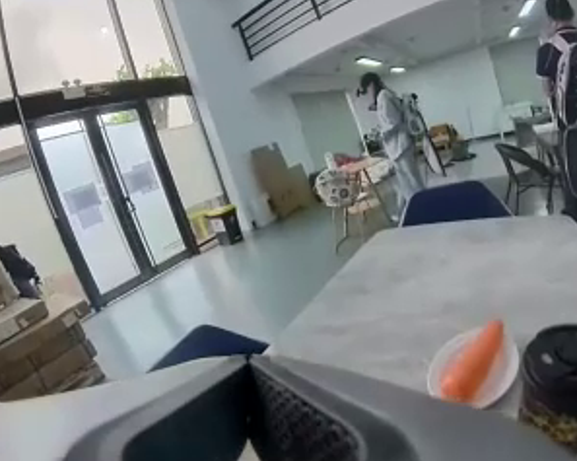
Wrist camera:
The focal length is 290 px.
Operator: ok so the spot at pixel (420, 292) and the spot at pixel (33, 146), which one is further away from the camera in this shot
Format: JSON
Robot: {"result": "spot at pixel (33, 146)"}
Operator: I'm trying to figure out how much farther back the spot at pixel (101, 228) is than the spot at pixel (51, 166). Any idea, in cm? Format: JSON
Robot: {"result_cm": 49}
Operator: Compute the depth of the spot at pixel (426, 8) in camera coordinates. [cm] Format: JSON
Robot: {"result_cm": 303}
